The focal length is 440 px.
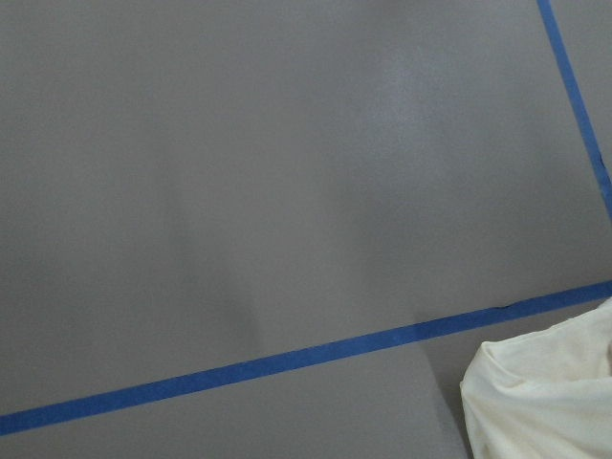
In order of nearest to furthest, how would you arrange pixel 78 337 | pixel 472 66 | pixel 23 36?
1. pixel 78 337
2. pixel 23 36
3. pixel 472 66

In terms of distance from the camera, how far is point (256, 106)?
27.7cm

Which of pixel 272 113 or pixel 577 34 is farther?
pixel 577 34

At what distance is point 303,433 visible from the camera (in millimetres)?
245

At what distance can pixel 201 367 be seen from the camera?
24.5 centimetres

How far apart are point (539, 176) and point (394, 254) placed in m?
0.114

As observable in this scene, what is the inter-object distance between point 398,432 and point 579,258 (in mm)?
160

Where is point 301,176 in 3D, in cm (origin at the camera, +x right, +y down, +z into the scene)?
(-0.3, -3.4, 27.2)

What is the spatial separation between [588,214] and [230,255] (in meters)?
0.233

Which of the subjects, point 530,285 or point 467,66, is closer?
point 530,285

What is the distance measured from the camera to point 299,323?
0.839ft

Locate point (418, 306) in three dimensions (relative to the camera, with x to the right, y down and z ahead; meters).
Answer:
(0.067, 0.044, 0.266)

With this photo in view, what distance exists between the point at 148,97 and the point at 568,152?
0.275 meters

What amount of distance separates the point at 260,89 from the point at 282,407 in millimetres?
190

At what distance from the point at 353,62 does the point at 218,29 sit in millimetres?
89

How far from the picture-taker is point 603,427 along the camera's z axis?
0.244 m

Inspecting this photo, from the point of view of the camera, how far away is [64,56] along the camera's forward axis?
26.8cm

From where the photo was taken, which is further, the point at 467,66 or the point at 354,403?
the point at 467,66

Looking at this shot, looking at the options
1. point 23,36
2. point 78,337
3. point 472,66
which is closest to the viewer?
point 78,337

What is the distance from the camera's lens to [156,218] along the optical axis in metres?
0.257

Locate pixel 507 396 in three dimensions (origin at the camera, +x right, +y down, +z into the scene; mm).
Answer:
(112, 92, 248)

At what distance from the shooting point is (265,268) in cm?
25.9

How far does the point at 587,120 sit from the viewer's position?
30.5 centimetres
